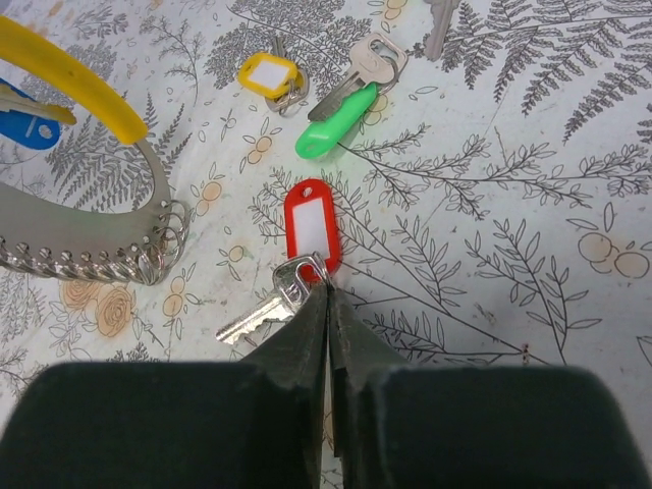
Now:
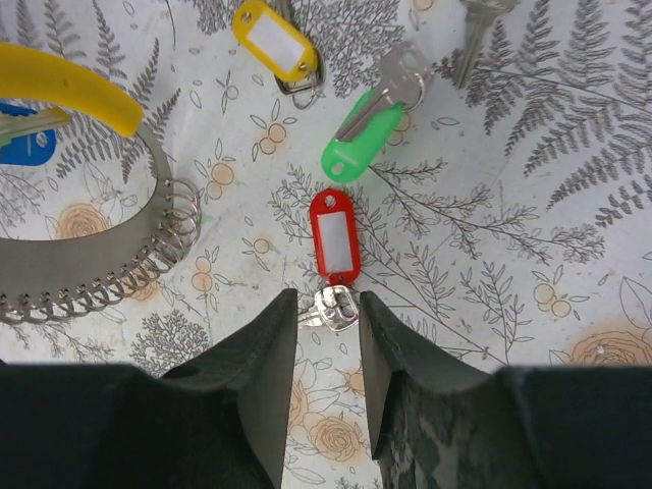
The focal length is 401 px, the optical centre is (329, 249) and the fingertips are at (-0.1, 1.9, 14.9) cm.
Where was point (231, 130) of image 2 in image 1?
[225, 152]
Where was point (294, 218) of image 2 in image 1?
[272, 217]
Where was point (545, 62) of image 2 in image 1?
[519, 15]
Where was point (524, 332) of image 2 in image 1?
[581, 312]
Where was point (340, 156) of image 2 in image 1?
[314, 137]
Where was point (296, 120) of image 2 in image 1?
[282, 129]
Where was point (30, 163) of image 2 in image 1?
[26, 144]
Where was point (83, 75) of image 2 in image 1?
[88, 73]
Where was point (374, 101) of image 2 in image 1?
[345, 82]
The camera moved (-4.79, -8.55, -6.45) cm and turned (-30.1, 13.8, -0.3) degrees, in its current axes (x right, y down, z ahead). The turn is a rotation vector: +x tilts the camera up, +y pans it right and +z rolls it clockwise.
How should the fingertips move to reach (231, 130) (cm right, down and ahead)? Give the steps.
Same point in image 1: (225, 152)
Lens distortion: small
Without the rotation = (225, 152) rotated by (30.1, -13.8, 0.3) degrees = (47, -173)
Shift in y = -173 - 130 = -303 px
Pixels from centre = -173 - 249 = -422 px
Depth = (focal length * move down - pixels from centre * move ahead) / shift = (401 * (-8.55) - (-422) * (-6.45)) / (-303) = (-3428.55 - 2721.9) / (-303) = -6150.45 / (-303) = 20.3 cm
Right of the camera = (x - centre x) * depth / focal length = (231 - 329) * 20.3 / 401 = -5.0 cm
Down from the camera = (y - centre y) * depth / focal length = (130 - 249) * 20.3 / 401 = -6.0 cm
Offset = (right, down, depth) - fingertips = (-5.0, -6.0, 20.3) - (-0.1, 1.9, 14.9) = (-4.9, -7.9, 5.4) cm
Between the fingers? no
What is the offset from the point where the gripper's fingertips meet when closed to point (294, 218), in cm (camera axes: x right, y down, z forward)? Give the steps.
Same point in image 1: (272, 217)
Lens distortion: small
Without the rotation = (272, 217) rotated by (30.1, -13.8, 0.3) degrees = (141, -43)
Shift in y = -43 - 218 = -261 px
Pixels from centre = -43 - 249 = -292 px
Depth = (focal length * move down - pixels from centre * move ahead) / shift = (401 * (-8.55) - (-292) * (-6.45)) / (-261) = (-3428.55 - 1883.4) / (-261) = -5311.95 / (-261) = 20.4 cm
Right of the camera = (x - centre x) * depth / focal length = (294 - 329) * 20.4 / 401 = -1.8 cm
Down from the camera = (y - centre y) * depth / focal length = (218 - 249) * 20.4 / 401 = -1.6 cm
Offset = (right, down, depth) - fingertips = (-1.8, -1.6, 20.4) - (-0.1, 1.9, 14.9) = (-1.7, -3.5, 5.5) cm
Between the fingers? no
